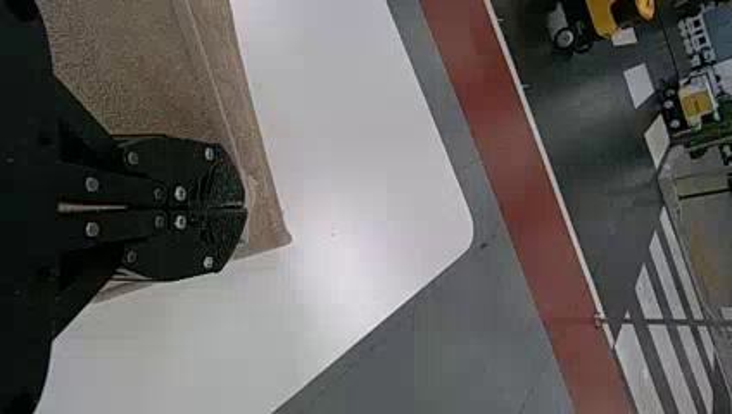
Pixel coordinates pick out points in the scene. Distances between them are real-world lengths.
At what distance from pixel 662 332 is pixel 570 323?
223.7 centimetres

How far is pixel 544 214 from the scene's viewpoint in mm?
2547

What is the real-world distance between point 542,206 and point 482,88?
2.983 ft

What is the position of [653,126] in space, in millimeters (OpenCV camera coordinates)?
(4541, -1269, 5982)

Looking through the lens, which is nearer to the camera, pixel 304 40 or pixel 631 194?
pixel 304 40

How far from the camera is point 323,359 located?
310mm

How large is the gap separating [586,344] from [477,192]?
1.47 m

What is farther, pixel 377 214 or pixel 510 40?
pixel 510 40

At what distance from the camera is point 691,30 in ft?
35.73

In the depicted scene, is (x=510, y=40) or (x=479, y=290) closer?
(x=479, y=290)

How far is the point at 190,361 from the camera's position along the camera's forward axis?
0.813ft

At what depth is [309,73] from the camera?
1.215 ft

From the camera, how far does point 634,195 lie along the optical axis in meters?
4.31

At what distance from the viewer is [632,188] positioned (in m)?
4.29

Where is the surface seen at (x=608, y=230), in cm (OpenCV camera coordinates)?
(217.1, 22.8, 341.0)

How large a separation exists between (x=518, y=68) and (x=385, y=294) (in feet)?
9.48

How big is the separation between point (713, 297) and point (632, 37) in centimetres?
450.3

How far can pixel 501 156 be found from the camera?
230.6cm

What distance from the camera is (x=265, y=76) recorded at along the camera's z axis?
1.102ft

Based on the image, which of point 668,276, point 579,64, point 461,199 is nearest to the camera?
point 461,199

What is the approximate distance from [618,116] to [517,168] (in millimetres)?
3179

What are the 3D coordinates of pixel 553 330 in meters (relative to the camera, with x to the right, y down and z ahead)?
(1.113, 0.767, 2.283)

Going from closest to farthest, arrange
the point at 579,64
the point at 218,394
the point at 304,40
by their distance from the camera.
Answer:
the point at 218,394 < the point at 304,40 < the point at 579,64
